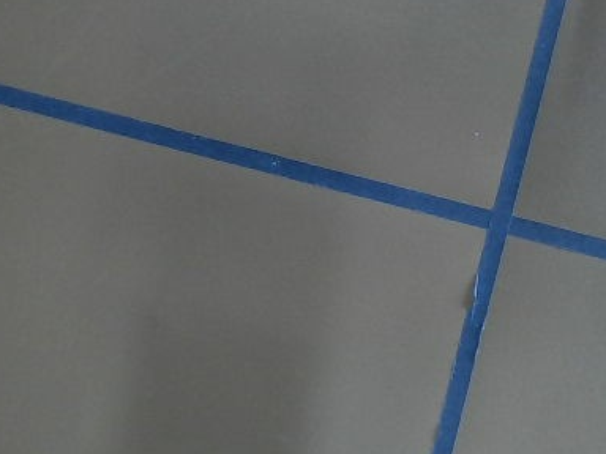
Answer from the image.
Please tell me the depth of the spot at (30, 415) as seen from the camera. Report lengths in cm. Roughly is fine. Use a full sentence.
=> The spot at (30, 415) sits 38 centimeters from the camera.
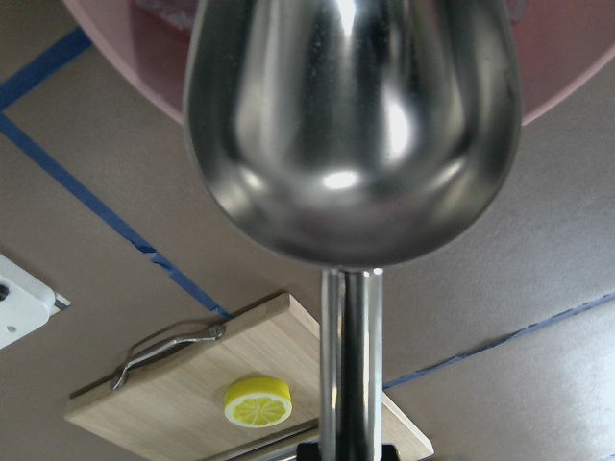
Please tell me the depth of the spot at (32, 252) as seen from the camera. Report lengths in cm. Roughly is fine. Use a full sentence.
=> The spot at (32, 252) sits 30 centimeters from the camera.
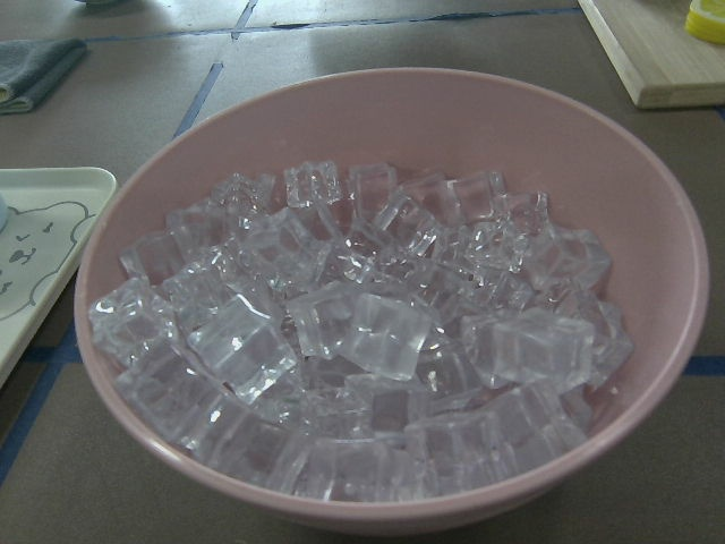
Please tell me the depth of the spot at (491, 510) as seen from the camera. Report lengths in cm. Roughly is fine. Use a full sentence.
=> The spot at (491, 510) sits 12 centimeters from the camera.
